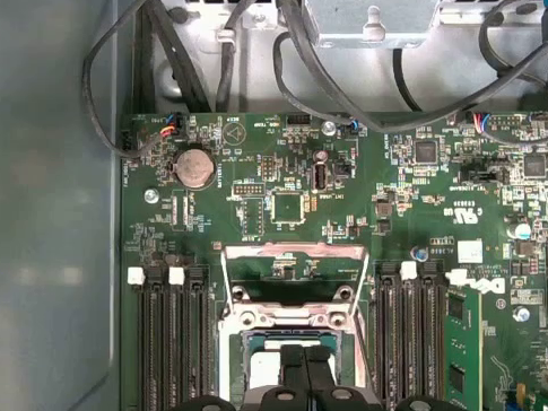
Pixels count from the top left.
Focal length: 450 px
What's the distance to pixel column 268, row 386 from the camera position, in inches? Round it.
around 5 inches
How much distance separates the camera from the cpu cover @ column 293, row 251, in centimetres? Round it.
around 24 centimetres
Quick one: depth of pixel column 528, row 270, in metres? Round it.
around 0.23 metres
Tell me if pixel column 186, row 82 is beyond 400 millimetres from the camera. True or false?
false
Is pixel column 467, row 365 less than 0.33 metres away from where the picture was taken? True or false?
true
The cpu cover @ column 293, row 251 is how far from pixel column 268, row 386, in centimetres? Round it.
around 12 centimetres
